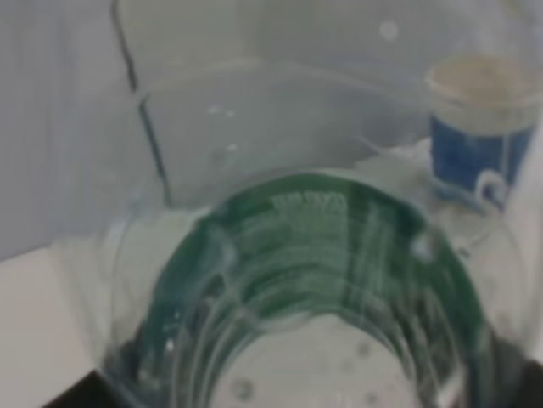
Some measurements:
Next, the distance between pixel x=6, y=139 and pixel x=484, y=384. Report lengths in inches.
11.7 inches
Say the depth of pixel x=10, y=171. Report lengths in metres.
0.316 metres
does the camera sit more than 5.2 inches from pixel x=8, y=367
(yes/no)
Yes
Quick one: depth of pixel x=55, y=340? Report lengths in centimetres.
28.1 centimetres
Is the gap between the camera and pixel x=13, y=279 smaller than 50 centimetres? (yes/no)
Yes
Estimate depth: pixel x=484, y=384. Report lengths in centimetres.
9.3 centimetres
